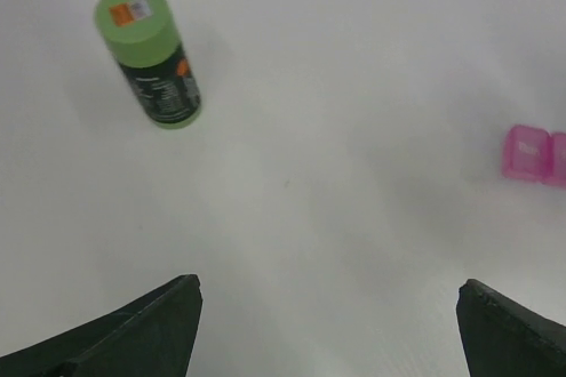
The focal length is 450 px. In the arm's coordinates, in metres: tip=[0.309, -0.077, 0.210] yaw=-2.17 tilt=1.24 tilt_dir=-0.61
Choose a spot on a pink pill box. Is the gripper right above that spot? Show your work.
Pink pill box: at (559, 159)
Going straight down, the gripper lands at: (323, 353)
Error right in the image ≈ 0.171 m
Error up in the image ≈ 0.129 m
Image right, in the arm's axes = (cos(yaw), sin(yaw)) = (cos(-2.17), sin(-2.17)) = (-0.564, -0.826)
Image up, in the arm's axes = (-sin(yaw), cos(yaw)) = (0.826, -0.564)
Move = error right × image right + error up × image up = 0.171 × (-0.564, -0.826) + 0.129 × (0.826, -0.564) = (0.010, -0.214) m
Target = tip + move = (0.309, -0.077) + (0.010, -0.214) = (0.319, -0.291) m
Length of the move = √(0.010² + (-0.214)²) = 0.214 m
Lined up (within 0.02 m)? 0.214 ≥ 0.02, so no
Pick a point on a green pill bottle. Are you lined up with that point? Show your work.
Green pill bottle: at (135, 22)
Going straight down, the gripper lands at: (323, 353)
Error right in the image ≈ -0.123 m
Error up in the image ≈ 0.197 m
Image right, in the arm's axes = (cos(yaw), sin(yaw)) = (cos(-2.17), sin(-2.17)) = (-0.564, -0.826)
Image up, in the arm's axes = (-sin(yaw), cos(yaw)) = (0.826, -0.564)
Move = error right × image right + error up × image up = -0.123 × (-0.564, -0.826) + 0.197 × (0.826, -0.564) = (0.232, -0.010) m
Target = tip + move = (0.309, -0.077) + (0.232, -0.010) = (0.541, -0.087) m
Length of the move = √(0.232² + (-0.010)²) = 0.232 m
Lined up (within 0.02 m)? 0.232 ≥ 0.02, so no
